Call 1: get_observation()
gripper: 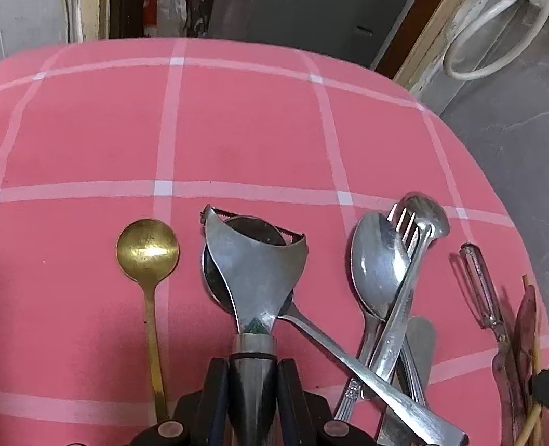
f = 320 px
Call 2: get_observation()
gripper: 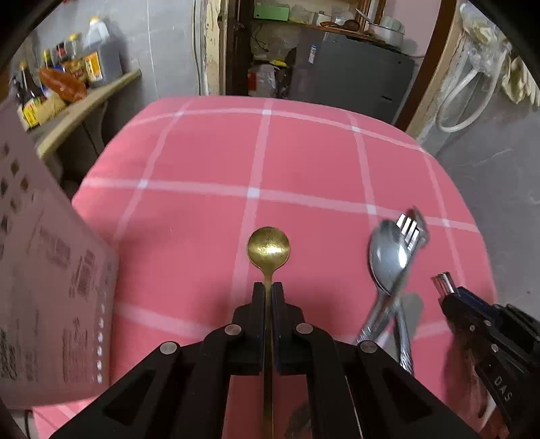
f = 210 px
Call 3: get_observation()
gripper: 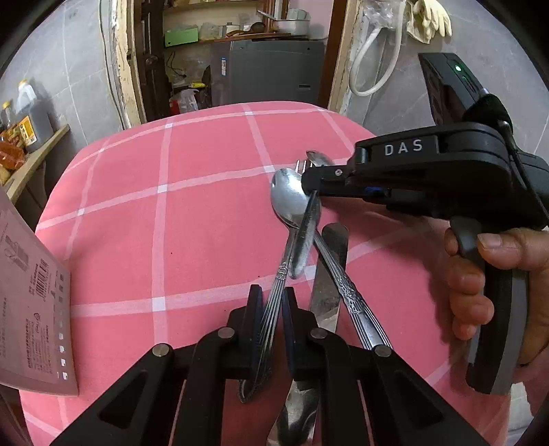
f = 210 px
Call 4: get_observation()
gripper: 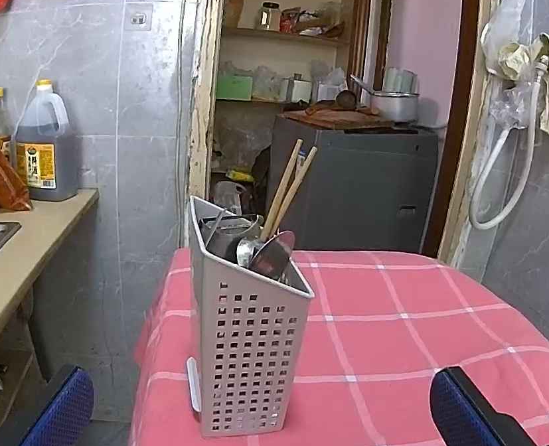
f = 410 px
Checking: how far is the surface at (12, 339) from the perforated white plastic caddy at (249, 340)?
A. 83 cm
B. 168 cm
A. 83 cm
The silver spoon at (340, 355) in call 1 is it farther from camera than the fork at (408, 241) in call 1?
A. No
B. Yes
A. No
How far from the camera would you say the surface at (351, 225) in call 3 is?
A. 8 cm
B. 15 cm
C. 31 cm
B. 15 cm
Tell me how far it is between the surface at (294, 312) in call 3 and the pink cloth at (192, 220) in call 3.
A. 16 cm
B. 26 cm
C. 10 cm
C. 10 cm
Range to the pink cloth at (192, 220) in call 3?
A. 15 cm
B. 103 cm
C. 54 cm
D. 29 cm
A. 15 cm
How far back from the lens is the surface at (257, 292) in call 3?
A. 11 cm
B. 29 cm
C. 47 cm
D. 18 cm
A. 11 cm
